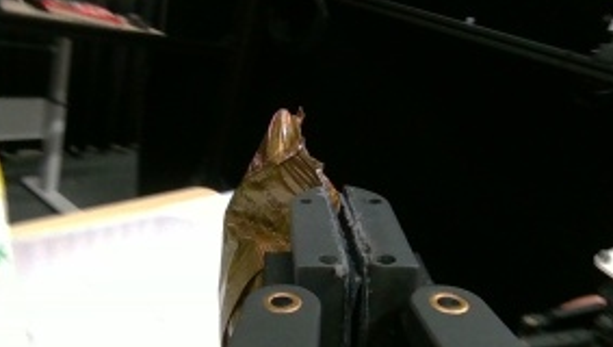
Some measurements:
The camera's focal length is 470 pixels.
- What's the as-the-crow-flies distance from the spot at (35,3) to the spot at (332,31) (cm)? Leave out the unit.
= 83.4
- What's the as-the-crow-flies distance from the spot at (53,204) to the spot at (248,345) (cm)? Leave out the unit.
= 191.1
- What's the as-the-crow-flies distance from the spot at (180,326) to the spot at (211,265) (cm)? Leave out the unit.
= 6.0
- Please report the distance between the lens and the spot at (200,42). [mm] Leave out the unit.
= 1478
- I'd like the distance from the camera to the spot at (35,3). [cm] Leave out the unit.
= 120.8
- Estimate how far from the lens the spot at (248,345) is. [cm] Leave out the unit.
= 6.0
